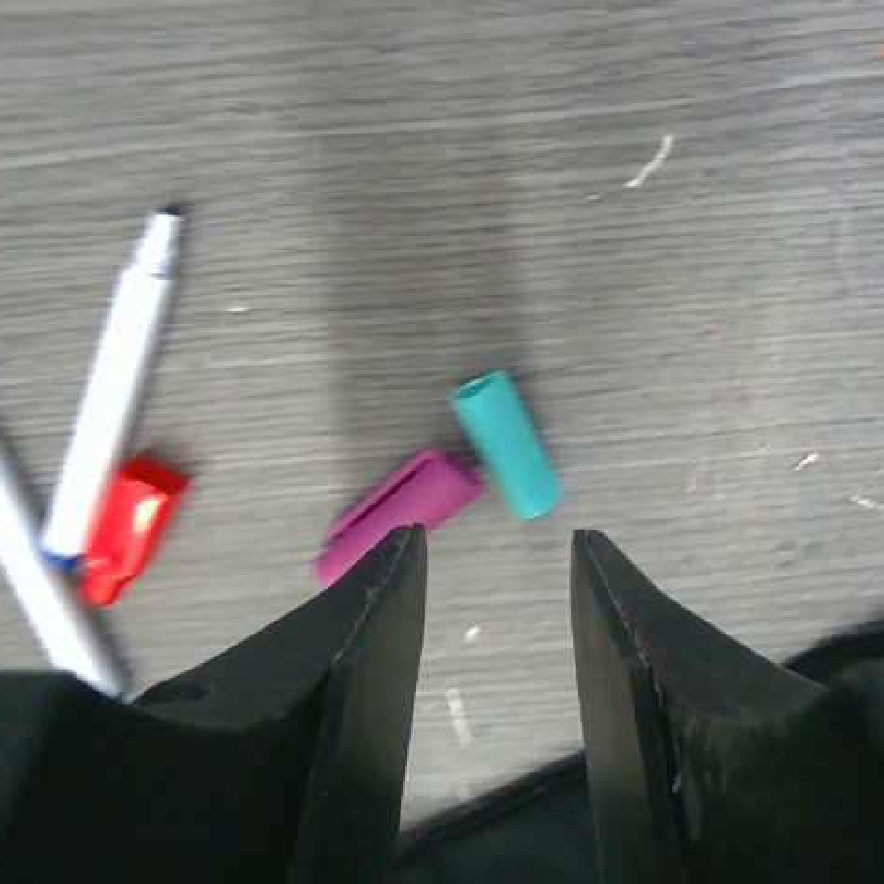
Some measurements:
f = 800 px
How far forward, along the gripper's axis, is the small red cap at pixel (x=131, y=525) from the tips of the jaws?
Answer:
14 mm.
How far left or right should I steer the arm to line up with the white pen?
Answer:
80 mm to the left.
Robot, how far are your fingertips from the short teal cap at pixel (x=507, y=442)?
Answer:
25 mm.
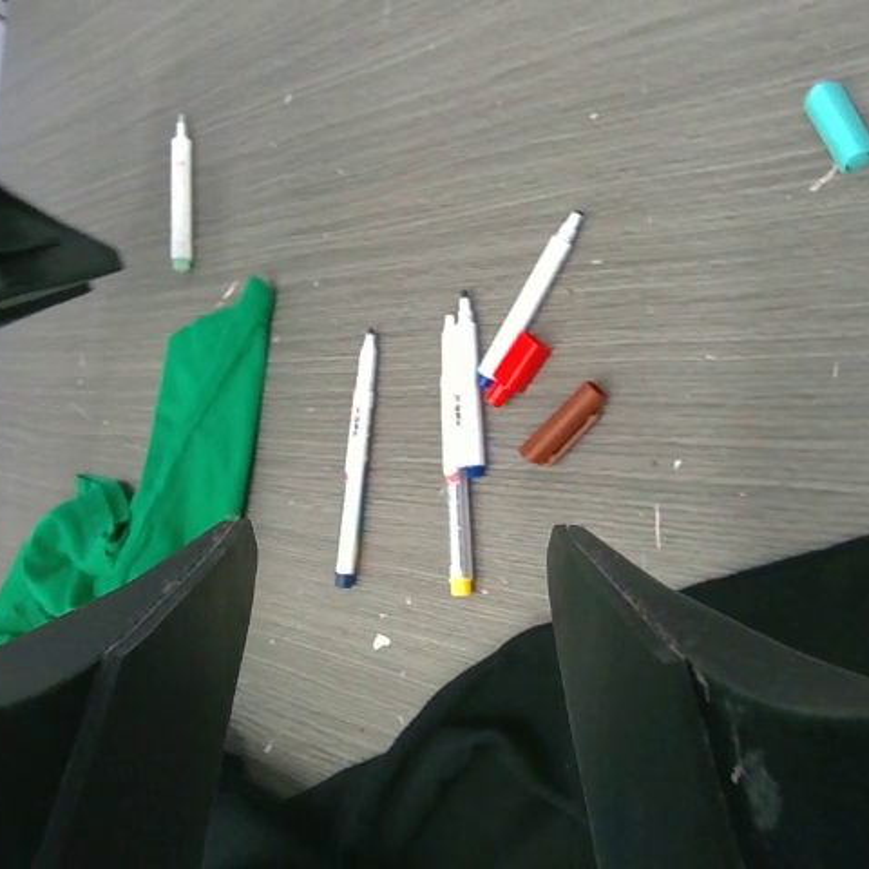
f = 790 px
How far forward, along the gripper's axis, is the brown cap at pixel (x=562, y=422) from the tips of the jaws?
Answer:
128 mm.
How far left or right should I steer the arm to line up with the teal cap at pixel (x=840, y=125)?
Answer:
145 mm to the right.
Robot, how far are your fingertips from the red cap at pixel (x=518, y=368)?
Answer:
196 mm.
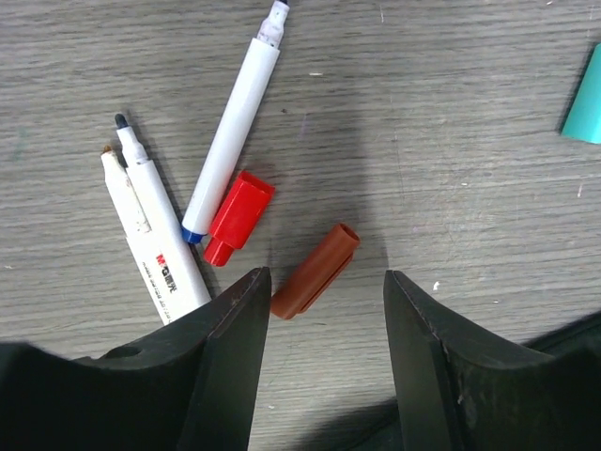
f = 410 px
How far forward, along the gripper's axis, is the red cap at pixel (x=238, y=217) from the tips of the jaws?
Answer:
9 mm.
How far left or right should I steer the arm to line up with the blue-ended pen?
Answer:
29 mm to the left.
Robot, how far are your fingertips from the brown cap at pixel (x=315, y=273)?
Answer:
5 mm.
